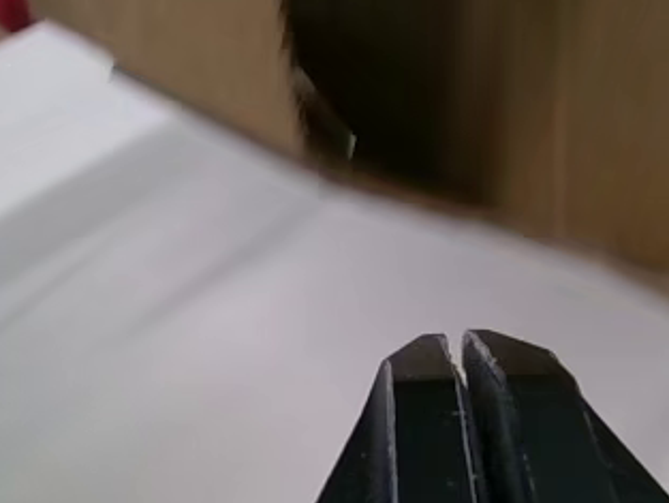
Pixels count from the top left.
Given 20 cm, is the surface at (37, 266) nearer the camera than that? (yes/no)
no

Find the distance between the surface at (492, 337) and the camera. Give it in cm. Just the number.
8.8

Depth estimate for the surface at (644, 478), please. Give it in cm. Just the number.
6.6

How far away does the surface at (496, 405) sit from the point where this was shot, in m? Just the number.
0.074

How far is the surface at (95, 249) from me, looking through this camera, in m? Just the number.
0.379

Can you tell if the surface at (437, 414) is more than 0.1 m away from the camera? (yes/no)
no

